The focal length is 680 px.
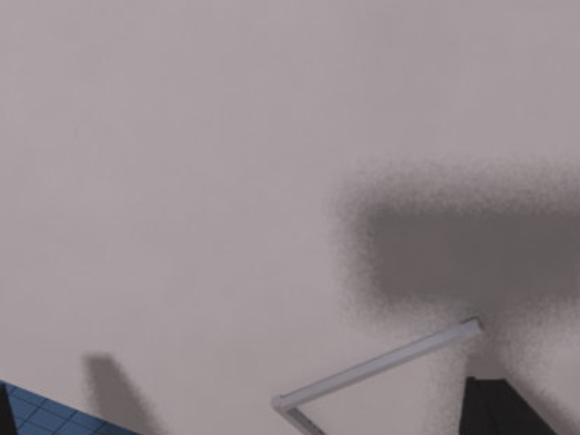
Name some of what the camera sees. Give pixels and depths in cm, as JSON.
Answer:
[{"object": "hex key", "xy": [365, 372], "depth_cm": 18.8}]

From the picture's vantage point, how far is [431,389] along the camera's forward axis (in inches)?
7.79

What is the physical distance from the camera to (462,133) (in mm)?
144

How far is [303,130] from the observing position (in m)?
0.14

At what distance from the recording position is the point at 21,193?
158 millimetres

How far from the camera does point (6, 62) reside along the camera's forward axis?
138 millimetres
